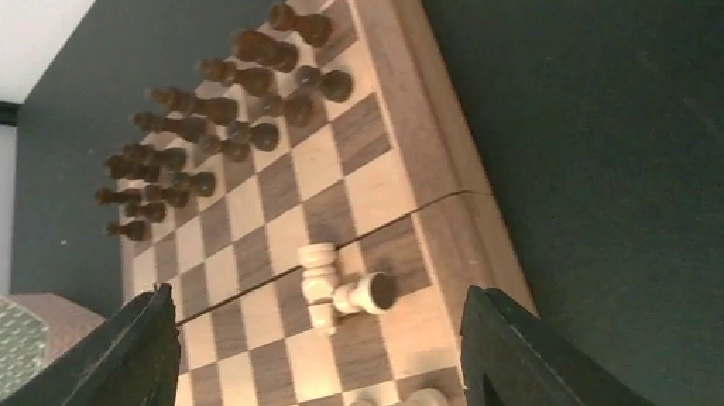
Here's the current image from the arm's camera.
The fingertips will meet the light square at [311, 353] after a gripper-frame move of 0.1 cm to the left, 13.2 cm down and 11.1 cm forward.
